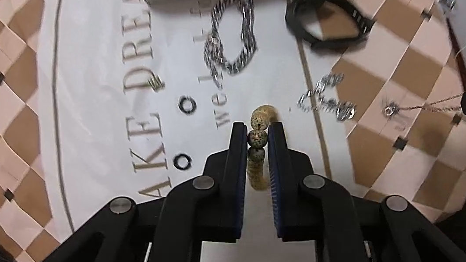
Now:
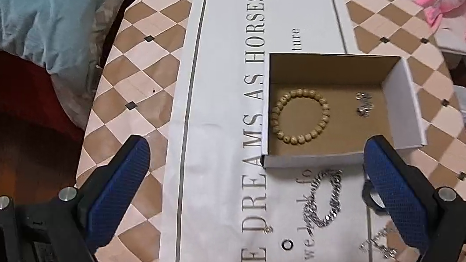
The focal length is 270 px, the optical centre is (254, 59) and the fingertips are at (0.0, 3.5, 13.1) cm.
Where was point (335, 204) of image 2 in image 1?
[248, 39]
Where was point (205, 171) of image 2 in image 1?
[80, 24]
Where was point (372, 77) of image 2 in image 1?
out of view
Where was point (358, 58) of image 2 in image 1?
out of view
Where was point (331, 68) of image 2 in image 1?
out of view
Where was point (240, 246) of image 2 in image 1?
[124, 115]
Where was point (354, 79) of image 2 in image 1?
out of view
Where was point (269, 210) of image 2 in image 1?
[157, 57]
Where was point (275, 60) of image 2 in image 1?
out of view
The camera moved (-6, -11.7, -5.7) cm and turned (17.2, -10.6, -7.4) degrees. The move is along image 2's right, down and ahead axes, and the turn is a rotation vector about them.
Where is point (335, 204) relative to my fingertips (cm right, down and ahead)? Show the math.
In image 1: (248, 39)
Lens distortion: too large to triangulate
Estimated depth ~ 27.3 cm
Right of the camera ~ 9.4 cm
Down from the camera ~ 17.0 cm
Offset = (right, down, depth) - fingertips = (9.4, 17.0, 27.3) - (0.0, 3.5, 13.1) = (9.4, 13.5, 14.2) cm
Between the fingers? no
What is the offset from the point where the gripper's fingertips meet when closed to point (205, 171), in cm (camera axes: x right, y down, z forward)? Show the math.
In image 1: (80, 24)
Lens distortion: too large to triangulate
Estimated depth ~ 29.8 cm
Right of the camera ~ -5.9 cm
Down from the camera ~ 13.3 cm
Offset = (right, down, depth) - fingertips = (-5.9, 13.3, 29.8) - (0.0, 3.5, 13.1) = (-5.9, 9.8, 16.7) cm
Between the fingers? no
